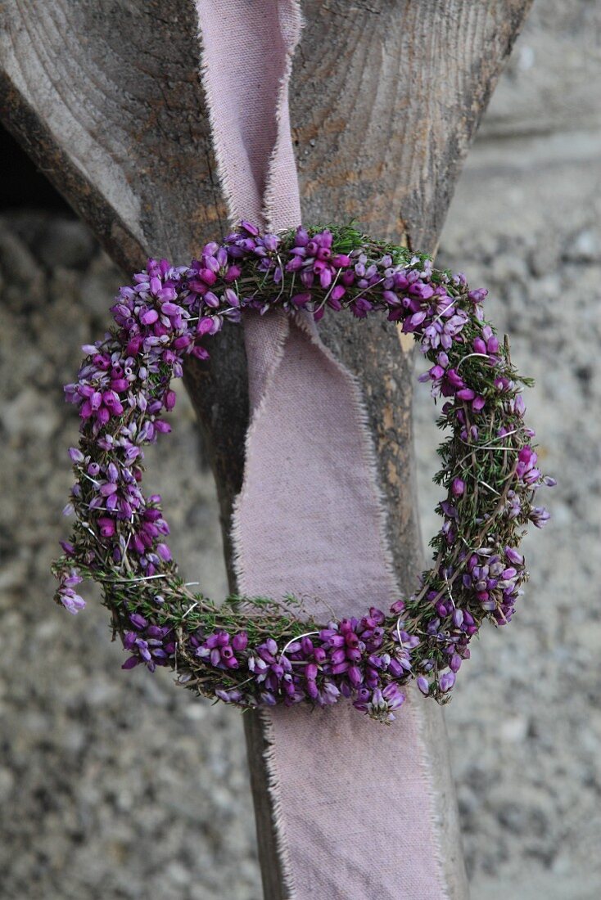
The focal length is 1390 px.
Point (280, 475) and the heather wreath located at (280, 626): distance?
~0.05 m
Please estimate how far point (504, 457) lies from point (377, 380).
~0.06 m
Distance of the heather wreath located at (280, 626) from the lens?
~0.43 m
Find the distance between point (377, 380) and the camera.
~0.46 m
